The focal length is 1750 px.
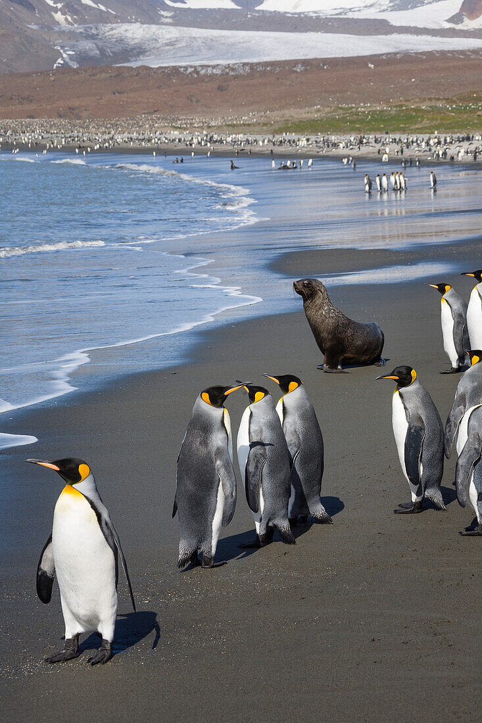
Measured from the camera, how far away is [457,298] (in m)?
15.9

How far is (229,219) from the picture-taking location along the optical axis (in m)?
45.4

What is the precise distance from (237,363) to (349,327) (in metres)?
1.17

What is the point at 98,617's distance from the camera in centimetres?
709

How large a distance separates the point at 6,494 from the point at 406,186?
5068 cm

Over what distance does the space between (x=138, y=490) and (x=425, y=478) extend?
69.5 inches

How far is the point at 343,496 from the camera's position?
9.85m

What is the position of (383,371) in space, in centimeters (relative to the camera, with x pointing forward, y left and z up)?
(1596, -130, -9)

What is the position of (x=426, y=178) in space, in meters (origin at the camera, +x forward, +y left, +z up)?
(65.00, -6.88, 6.79)

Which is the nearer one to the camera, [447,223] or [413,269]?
[413,269]

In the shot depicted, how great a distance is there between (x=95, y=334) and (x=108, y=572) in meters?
13.2

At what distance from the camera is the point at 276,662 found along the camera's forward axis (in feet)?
21.7

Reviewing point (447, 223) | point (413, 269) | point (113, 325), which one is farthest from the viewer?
point (447, 223)

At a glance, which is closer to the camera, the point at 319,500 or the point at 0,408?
the point at 319,500

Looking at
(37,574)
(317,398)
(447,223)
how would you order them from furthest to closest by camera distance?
(447,223), (317,398), (37,574)

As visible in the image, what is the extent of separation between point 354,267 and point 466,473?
752 inches

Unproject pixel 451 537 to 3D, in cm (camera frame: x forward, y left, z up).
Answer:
(867, -104, -87)

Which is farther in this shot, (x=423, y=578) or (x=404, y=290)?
(x=404, y=290)

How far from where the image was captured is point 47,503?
10.1 meters

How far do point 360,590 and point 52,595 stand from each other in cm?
143

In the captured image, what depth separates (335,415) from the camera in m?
13.0

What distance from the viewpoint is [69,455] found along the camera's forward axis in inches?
455

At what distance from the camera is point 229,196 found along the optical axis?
194 ft
